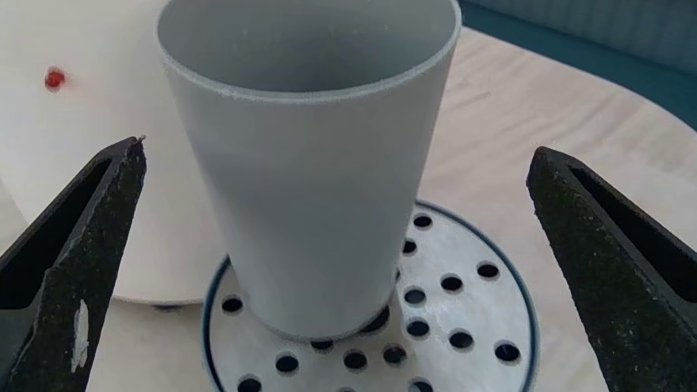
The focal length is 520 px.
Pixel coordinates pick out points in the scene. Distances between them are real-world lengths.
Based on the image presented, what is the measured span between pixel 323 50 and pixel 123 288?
0.151 m

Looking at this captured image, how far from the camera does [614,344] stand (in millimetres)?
97

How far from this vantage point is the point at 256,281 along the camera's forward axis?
169mm

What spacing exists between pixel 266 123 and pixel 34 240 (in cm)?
4.9

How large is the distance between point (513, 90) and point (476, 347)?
254 mm

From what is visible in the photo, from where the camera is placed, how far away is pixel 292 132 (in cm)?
10.9

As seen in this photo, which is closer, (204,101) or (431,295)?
(204,101)

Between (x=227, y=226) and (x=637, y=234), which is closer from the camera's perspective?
(x=637, y=234)

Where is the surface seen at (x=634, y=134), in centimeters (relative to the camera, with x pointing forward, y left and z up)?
(35.3, -18.1, 4.0)

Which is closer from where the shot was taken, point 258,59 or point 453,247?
point 258,59

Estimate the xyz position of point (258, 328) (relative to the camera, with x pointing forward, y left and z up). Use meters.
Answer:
(0.197, 0.035, -0.050)

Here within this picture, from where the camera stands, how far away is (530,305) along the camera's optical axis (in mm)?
199

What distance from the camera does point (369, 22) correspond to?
15.9 centimetres

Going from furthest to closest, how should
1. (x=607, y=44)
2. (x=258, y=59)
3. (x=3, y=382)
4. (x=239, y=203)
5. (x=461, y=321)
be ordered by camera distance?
1. (x=607, y=44)
2. (x=461, y=321)
3. (x=258, y=59)
4. (x=239, y=203)
5. (x=3, y=382)

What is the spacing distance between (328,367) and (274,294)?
0.037 metres

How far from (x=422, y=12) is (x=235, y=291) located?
12.7 cm

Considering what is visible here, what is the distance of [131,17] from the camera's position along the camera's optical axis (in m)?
0.152

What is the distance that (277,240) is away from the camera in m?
0.144

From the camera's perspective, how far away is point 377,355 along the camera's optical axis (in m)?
0.190

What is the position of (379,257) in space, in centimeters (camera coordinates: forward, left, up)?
(16.5, -0.9, -1.9)

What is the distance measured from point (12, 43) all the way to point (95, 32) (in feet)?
0.094

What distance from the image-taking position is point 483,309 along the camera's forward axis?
0.200 meters

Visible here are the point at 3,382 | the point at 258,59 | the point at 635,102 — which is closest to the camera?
the point at 3,382
